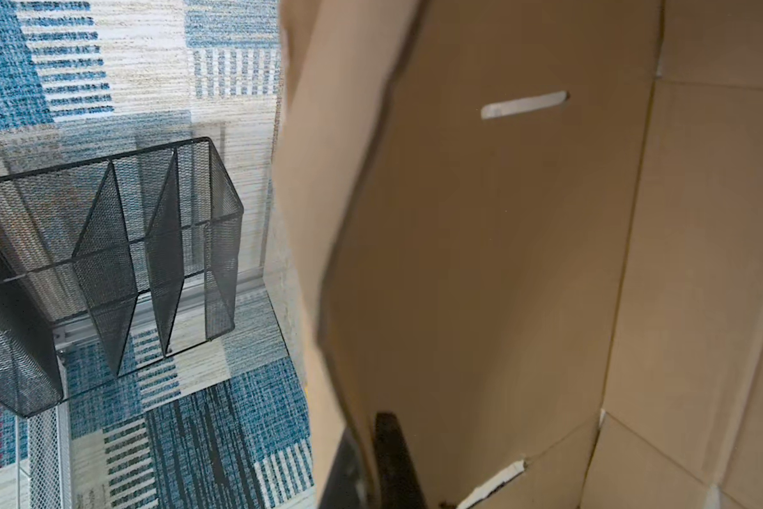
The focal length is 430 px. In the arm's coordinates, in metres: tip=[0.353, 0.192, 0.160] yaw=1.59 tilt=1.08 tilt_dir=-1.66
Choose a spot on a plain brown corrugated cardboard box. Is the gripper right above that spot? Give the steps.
Plain brown corrugated cardboard box: pixel (700, 252)
Going straight down, the gripper lands at: (714, 266)
Gap right in the picture ~ -0.005 m
Gap up in the picture ~ 0.003 m
Picture right, in the arm's axes = (cos(yaw), sin(yaw)) = (cos(1.59), sin(1.59)) = (-0.019, 1.000)
Picture up, in the arm's axes = (-sin(yaw), cos(yaw)) = (-1.000, -0.019)
Move = gap right * picture right + gap up * picture up = -0.005 * (-0.019, 1.000) + 0.003 * (-1.000, -0.019) = (-0.003, -0.005) m
New position = tip + move = (0.353, 0.192) + (-0.003, -0.005) = (0.350, 0.187) m
Distance to move = sqrt((-0.003)**2 + (-0.005)**2) = 0.006 m
Lined up (within 0.02 m)? 0.006 < 0.02, so yes
